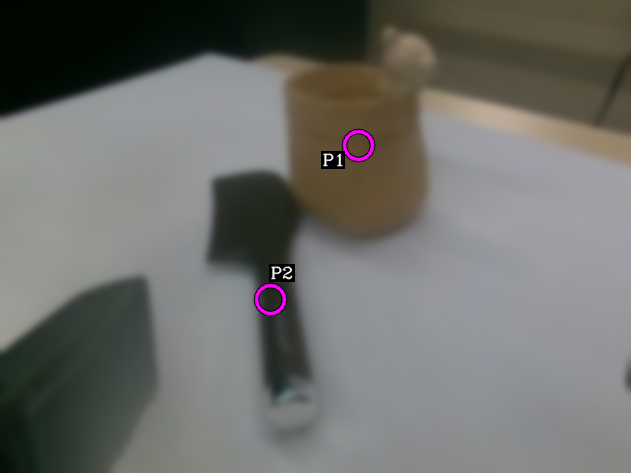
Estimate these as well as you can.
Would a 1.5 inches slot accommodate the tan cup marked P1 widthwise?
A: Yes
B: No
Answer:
B: No
